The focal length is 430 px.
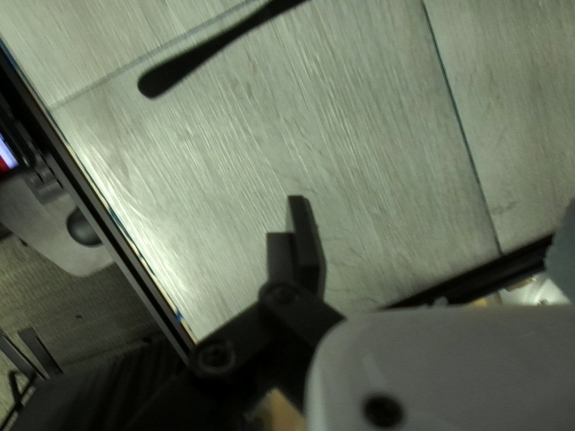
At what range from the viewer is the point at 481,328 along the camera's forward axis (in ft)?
0.268

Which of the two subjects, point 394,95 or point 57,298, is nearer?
point 394,95

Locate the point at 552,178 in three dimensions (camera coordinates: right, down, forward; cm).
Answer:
(24.5, -3.5, 41.6)

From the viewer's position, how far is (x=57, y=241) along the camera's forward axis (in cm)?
63.0

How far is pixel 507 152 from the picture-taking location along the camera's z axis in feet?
1.317

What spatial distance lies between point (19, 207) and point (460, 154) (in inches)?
23.04

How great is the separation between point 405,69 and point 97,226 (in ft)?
0.993

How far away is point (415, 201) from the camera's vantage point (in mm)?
408

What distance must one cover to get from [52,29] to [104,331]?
4.446ft

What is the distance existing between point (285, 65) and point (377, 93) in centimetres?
8.2

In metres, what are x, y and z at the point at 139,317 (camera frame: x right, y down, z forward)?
(-0.513, 0.353, 1.458)

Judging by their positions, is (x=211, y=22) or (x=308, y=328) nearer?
(x=308, y=328)

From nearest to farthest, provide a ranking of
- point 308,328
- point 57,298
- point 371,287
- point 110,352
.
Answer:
point 308,328
point 371,287
point 57,298
point 110,352

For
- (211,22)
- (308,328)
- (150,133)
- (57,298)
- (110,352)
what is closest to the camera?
(308,328)

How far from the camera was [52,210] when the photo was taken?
0.605 meters

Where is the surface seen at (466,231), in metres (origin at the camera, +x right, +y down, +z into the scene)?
(0.172, 0.016, 0.426)

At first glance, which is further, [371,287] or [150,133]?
[371,287]

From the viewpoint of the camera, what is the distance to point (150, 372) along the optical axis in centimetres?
119.5

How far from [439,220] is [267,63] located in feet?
0.712

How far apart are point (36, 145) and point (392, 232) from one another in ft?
1.074

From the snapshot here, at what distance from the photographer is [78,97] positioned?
339 millimetres

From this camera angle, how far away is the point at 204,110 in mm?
355

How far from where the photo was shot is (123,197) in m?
0.372
